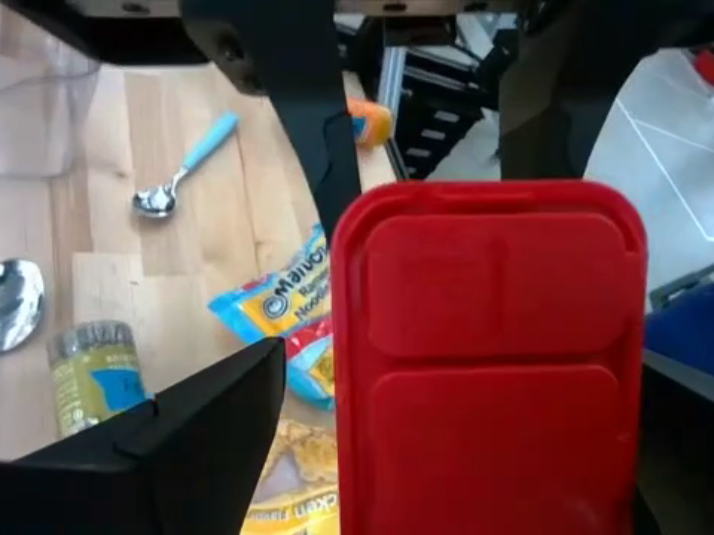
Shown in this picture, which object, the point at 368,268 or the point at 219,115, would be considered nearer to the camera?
the point at 368,268

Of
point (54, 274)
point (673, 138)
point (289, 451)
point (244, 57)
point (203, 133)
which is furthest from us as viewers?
point (673, 138)

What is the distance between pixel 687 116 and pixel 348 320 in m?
5.156

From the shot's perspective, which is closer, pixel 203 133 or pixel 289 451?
pixel 289 451

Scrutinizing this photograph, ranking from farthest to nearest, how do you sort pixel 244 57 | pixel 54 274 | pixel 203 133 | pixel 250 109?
pixel 250 109 → pixel 203 133 → pixel 54 274 → pixel 244 57

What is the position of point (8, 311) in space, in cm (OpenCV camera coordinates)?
(-20.5, 2.6, 30.2)

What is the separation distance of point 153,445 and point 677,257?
3.226m

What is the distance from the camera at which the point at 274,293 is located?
0.369 meters

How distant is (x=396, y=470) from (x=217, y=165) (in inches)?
16.60

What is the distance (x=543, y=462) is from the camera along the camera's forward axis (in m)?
0.070

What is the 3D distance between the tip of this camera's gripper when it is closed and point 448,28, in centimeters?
9.0

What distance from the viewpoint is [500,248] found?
0.068 m

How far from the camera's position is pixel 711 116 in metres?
4.314

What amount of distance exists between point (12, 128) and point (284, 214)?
212 mm

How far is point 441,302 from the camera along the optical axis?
6.9 centimetres

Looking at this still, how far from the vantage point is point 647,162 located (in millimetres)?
3165

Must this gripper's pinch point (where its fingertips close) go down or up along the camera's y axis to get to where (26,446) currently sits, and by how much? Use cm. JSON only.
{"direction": "down", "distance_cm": 8.1}

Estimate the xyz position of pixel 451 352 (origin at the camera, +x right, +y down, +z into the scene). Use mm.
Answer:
(14, 13, 70)

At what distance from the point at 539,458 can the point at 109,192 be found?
39.7 centimetres

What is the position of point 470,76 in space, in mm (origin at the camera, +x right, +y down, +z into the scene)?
(181, -302, 750)

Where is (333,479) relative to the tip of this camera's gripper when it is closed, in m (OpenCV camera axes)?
(-0.034, 0.116, 0.201)

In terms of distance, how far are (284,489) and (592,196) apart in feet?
0.944

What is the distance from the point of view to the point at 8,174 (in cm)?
36.3

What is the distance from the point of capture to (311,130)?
10.7 cm

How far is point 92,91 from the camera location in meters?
0.433

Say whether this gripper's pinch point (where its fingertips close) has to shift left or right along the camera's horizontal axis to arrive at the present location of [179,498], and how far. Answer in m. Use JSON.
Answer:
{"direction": "left", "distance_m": 0.044}

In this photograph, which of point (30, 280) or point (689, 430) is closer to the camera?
point (689, 430)
